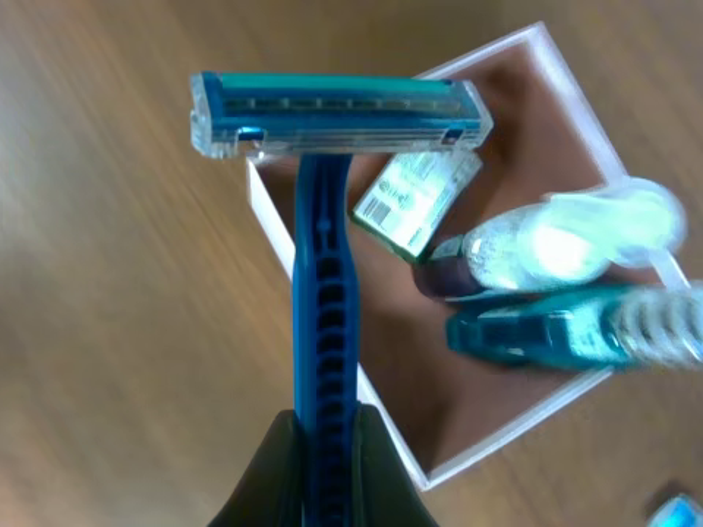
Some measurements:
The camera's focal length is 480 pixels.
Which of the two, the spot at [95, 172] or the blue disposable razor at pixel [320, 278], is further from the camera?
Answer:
the spot at [95, 172]
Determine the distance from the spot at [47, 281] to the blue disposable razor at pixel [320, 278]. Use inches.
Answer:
11.4 in
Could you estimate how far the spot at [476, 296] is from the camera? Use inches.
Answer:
11.1 in
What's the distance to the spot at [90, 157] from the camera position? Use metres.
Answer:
0.313 m
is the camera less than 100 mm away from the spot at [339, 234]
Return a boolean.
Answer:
true
